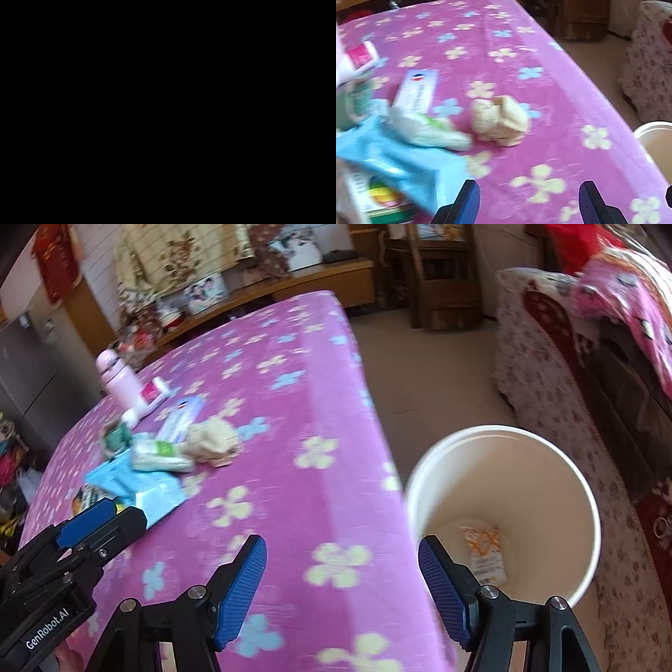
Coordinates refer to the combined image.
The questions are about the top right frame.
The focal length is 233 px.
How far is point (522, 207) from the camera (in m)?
0.20
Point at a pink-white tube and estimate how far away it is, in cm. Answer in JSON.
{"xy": [351, 65], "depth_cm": 28.5}
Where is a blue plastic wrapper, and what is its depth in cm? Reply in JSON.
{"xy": [396, 164], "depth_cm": 15.9}
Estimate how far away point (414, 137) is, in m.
0.18
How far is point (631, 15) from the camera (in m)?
1.36
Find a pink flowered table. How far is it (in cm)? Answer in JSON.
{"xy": [532, 96], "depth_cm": 31.1}
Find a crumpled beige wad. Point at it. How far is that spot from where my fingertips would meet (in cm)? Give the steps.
Where the fingertips would meet: pixel (528, 191), depth ≈ 13.1 cm
Crumpled beige wad: pixel (500, 120), depth ≈ 22.9 cm
Forward = object depth − fingertip depth = 22.9 − 13.1 = 9.8 cm
Right of the fingertips ≈ -2.8 cm
Down from the fingertips ≈ -4.5 cm
Straight-line distance = √(forward² + right² + down²) = √(9.8² + (-2.8)² + (-4.5)²) = 11.1 cm
